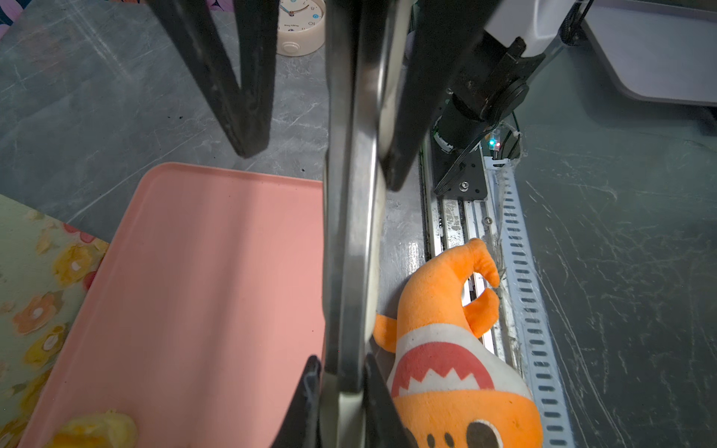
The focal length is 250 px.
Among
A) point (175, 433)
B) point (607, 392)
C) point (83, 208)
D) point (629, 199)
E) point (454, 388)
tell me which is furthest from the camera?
point (629, 199)

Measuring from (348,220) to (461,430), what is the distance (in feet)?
0.629

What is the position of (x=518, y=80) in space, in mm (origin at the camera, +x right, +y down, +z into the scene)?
(183, -142, 260)

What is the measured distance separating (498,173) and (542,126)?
13.7 centimetres

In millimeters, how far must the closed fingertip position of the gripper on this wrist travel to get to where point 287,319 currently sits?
207

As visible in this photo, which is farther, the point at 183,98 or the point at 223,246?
the point at 183,98

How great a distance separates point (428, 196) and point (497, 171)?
0.371 ft

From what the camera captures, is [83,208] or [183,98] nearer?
[83,208]

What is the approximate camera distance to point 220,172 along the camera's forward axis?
34.4cm

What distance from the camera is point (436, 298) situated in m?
0.247

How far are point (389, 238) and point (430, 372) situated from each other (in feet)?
0.532

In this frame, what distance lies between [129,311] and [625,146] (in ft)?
2.424

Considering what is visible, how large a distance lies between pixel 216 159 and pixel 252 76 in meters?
0.326

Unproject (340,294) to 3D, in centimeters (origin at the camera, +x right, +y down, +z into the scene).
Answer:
(-0.1, 1.8, 6.9)

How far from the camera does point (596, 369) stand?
0.282m

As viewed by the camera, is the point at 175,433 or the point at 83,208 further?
the point at 83,208

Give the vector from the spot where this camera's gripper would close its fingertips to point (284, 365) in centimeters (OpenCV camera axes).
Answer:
(-6.2, 8.9, 17.4)

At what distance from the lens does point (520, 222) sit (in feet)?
1.136

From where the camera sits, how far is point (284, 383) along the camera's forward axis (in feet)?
0.860

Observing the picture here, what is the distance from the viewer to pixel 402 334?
0.245 meters

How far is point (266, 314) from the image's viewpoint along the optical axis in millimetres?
286

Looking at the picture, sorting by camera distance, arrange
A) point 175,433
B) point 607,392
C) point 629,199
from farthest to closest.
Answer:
1. point 629,199
2. point 607,392
3. point 175,433

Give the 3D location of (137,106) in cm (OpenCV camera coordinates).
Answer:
(-32.0, -17.5, 38.8)

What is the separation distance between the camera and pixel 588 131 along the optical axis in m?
0.413

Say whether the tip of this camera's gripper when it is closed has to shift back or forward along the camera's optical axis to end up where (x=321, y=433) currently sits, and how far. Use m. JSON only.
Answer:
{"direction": "back", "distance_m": 0.033}

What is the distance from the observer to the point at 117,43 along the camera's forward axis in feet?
1.431

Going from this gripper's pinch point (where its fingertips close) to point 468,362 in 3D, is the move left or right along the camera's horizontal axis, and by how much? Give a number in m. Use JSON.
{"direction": "right", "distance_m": 0.101}
